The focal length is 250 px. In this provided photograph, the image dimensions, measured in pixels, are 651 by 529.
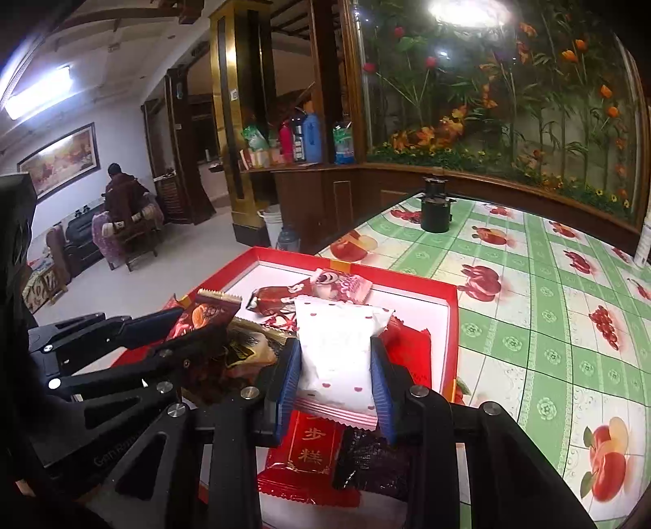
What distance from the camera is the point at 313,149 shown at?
5.100 feet

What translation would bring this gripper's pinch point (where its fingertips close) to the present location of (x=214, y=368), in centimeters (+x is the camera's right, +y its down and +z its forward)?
(-8.0, 2.3, 1.8)

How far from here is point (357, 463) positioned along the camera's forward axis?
110 mm

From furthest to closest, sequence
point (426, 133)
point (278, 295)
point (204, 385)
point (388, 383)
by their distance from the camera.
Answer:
point (426, 133)
point (278, 295)
point (204, 385)
point (388, 383)

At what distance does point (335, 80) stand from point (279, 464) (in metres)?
1.886

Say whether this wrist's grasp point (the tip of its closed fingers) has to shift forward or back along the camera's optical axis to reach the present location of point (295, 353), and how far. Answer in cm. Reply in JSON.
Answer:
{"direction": "back", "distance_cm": 2.3}

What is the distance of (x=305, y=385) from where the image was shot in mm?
106

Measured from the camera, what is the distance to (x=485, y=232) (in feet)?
1.407

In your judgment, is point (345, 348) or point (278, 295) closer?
point (345, 348)

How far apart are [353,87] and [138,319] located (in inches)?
62.57

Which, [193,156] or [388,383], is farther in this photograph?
[193,156]

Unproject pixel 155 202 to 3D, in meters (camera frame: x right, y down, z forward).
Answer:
(-2.319, -1.012, 2.565)

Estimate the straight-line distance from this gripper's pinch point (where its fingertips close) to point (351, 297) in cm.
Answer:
12.4

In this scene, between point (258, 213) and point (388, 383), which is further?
point (258, 213)

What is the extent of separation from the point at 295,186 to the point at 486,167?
47.16 inches

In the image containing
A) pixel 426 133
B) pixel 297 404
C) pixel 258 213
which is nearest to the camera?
pixel 297 404

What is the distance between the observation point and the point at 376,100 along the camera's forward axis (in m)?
1.210

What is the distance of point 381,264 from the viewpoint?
0.352m

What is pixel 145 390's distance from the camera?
67 millimetres

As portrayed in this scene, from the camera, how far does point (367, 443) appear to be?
0.401ft

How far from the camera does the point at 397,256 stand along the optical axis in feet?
1.208

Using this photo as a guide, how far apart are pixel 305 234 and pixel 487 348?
1.624 m

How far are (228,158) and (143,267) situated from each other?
1571 millimetres

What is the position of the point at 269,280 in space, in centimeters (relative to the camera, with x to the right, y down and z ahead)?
(-7.8, 0.0, 30.7)

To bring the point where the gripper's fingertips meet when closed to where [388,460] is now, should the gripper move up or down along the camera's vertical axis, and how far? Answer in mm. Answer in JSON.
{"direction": "down", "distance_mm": 66}

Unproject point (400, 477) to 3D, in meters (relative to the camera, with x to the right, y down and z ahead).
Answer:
(0.039, 0.113, 0.106)

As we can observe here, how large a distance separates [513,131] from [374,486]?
1484 millimetres
